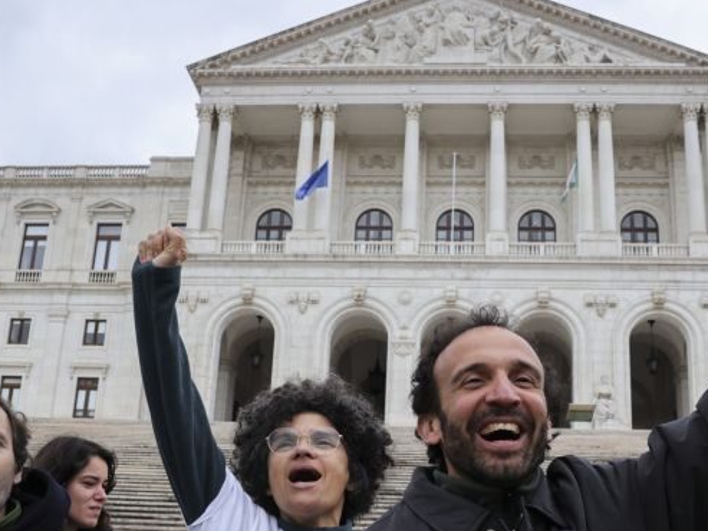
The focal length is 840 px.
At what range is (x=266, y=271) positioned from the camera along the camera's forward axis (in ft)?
97.7

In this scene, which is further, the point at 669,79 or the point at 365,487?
the point at 669,79

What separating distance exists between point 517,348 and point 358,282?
27189 millimetres

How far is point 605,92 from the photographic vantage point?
31.6m

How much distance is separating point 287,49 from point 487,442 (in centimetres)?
3329

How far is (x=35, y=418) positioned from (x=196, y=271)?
7.39 meters

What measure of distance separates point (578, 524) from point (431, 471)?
38cm

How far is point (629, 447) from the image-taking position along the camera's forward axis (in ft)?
63.9

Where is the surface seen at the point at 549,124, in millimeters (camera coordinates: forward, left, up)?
(32960, -7617, 5461)

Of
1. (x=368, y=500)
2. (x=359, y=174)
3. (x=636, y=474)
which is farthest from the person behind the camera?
(x=359, y=174)

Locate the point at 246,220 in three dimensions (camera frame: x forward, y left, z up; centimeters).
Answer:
(3495, 433, 179)

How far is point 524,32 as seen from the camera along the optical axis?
33.2 m

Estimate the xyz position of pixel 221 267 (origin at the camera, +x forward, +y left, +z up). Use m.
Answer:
(29.86, 4.57, -0.11)

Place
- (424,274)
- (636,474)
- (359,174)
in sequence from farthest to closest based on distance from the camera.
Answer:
(359,174) → (424,274) → (636,474)

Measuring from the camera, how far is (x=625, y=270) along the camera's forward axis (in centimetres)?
2828

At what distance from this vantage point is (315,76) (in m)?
33.0

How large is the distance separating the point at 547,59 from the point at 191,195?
1444 centimetres

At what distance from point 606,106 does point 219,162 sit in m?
14.5

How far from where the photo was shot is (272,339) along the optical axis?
34.4 meters

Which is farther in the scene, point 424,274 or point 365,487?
point 424,274

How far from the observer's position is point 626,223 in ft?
109

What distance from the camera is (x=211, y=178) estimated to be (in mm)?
32953

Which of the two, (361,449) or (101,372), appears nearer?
(361,449)
